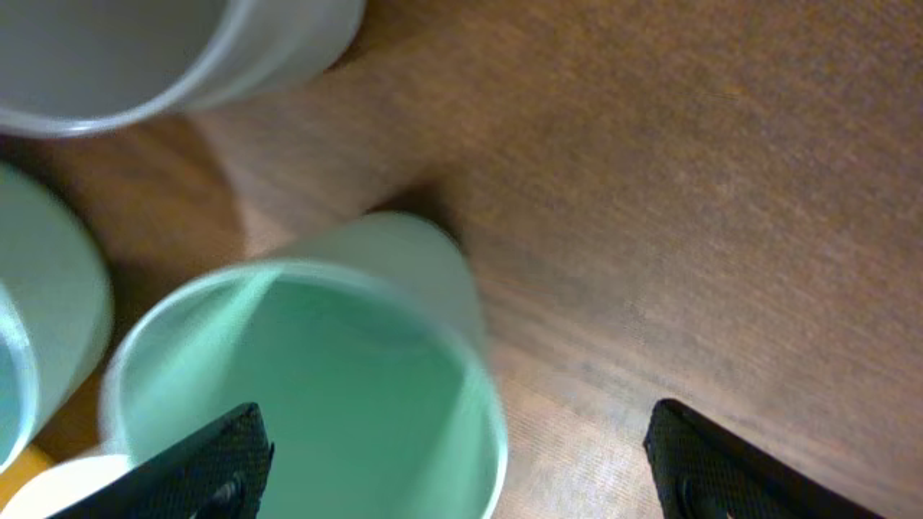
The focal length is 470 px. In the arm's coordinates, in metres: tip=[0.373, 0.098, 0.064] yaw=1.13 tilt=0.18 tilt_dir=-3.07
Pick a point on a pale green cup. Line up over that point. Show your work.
Pale green cup: pixel (42, 317)
Going straight down, the gripper lands at: (479, 293)
Offset right in the picture ≈ -0.132 m
Offset up in the picture ≈ 0.001 m
Picture right, in the arm's axes = (cos(yaw), sin(yaw)) = (cos(1.13), sin(1.13)) = (0.427, 0.904)
Picture up, in the arm's axes = (-sin(yaw), cos(yaw)) = (-0.904, 0.427)
Move = offset right × picture right + offset up × picture up = -0.132 × (0.427, 0.904) + 0.001 × (-0.904, 0.427) = (-0.057, -0.119) m
New position = tip + move = (0.373, 0.098) + (-0.057, -0.119) = (0.316, -0.021) m
Length of the move = √((-0.057)² + (-0.119)²) = 0.132 m
Already lined up (within 0.02 m)? 0.132 ≥ 0.02, so no
